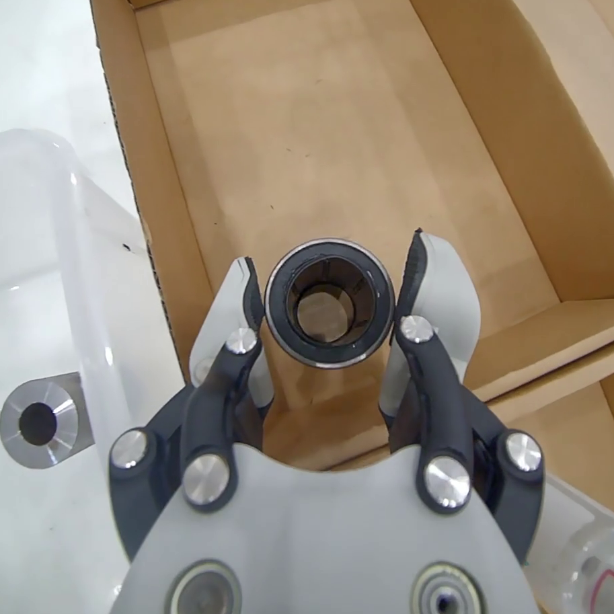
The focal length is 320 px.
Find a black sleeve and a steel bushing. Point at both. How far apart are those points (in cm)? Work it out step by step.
Black sleeve: at (327, 353), depth ≈ 11.6 cm
Steel bushing: at (41, 420), depth ≈ 13.3 cm
Gap across the image ≈ 13.1 cm
Depth gap = 13.3 - 11.6 = 1.7 cm
Total distance = √(gap across the image² + depth gap²) = √(13.1² + 1.7²) = 13.2 cm
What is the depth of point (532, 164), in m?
0.186
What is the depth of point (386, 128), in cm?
21.7
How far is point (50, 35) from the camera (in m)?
0.227
